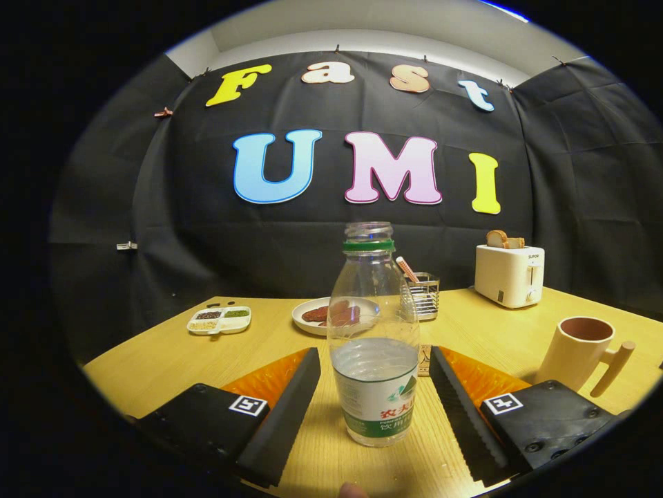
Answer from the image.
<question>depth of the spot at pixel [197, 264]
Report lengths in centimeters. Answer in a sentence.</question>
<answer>The image puts the spot at pixel [197, 264] at a depth of 71.6 centimetres.</answer>
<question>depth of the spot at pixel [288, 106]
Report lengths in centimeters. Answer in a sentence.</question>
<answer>The image puts the spot at pixel [288, 106] at a depth of 69.5 centimetres.</answer>
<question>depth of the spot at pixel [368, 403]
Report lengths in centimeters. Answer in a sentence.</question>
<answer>The image puts the spot at pixel [368, 403] at a depth of 11.6 centimetres.</answer>
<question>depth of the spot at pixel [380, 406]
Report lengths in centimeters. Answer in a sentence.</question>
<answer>The image puts the spot at pixel [380, 406] at a depth of 11.4 centimetres.</answer>
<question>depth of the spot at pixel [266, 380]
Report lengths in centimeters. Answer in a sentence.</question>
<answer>The image puts the spot at pixel [266, 380] at a depth of 10.1 centimetres.</answer>
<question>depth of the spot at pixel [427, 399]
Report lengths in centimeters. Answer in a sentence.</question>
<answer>The image puts the spot at pixel [427, 399] at a depth of 17.8 centimetres.</answer>
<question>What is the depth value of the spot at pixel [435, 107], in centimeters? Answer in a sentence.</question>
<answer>The estimated depth of the spot at pixel [435, 107] from the camera is 71.5 centimetres.</answer>
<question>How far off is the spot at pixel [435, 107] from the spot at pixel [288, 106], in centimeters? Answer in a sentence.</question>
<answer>The estimated distance from the spot at pixel [435, 107] to the spot at pixel [288, 106] is 60.8 centimetres.</answer>
